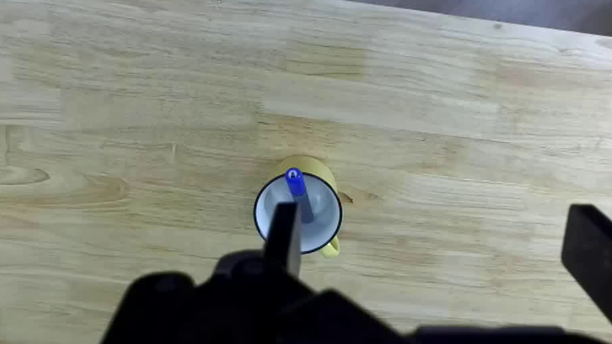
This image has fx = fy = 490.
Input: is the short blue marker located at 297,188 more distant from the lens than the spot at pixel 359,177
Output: Nope.
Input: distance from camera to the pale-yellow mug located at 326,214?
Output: Approx. 53.9 centimetres.
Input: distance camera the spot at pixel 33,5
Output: Approx. 56.0 centimetres.
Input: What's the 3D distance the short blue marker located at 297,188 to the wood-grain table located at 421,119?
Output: Approx. 18.4 centimetres.
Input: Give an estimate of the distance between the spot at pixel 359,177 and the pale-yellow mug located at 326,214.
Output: Approx. 9.3 centimetres.
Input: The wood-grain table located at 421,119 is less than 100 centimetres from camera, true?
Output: Yep.
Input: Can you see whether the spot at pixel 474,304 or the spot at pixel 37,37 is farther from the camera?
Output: The spot at pixel 474,304.
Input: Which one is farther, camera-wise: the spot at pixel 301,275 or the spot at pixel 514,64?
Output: The spot at pixel 301,275.
